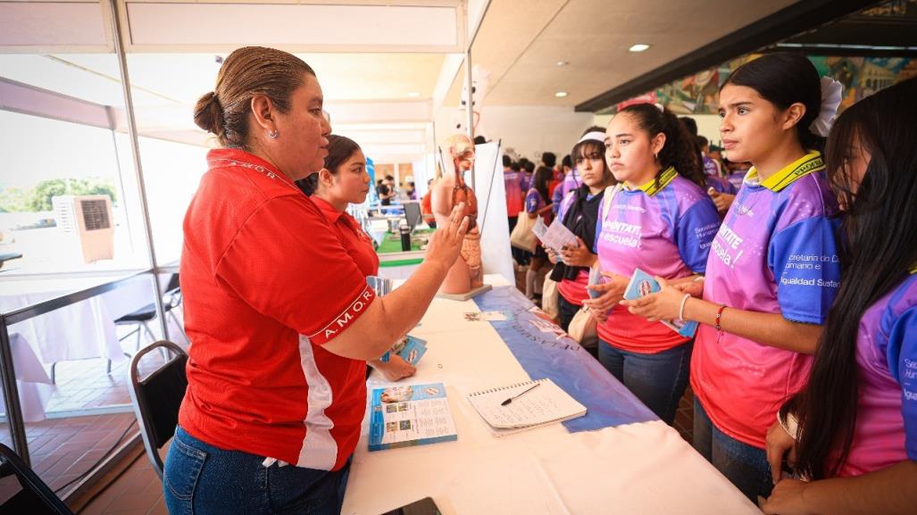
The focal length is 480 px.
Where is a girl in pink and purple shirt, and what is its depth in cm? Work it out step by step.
Pixel: (760, 270)
Edges: (735, 483), (789, 54)
Apparent size = sqrt((789 - 735)**2 + (483 - 54)**2) = 432 px
Physical size ~ 81.5 cm
Distance from the camera = focal length * physical size / apparent size = 480 * 81.5 / 432 = 90.6 cm
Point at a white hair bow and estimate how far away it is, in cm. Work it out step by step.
Pixel: (827, 106)
Edges: (820, 135), (835, 79)
Apparent size = sqrt((835 - 820)**2 + (135 - 79)**2) = 58 px
Physical size ~ 10.6 cm
Distance from the camera = focal length * physical size / apparent size = 480 * 10.6 / 58 = 87.7 cm
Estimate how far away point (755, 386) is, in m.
0.916
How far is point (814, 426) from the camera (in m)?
0.758
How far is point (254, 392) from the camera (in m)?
0.724
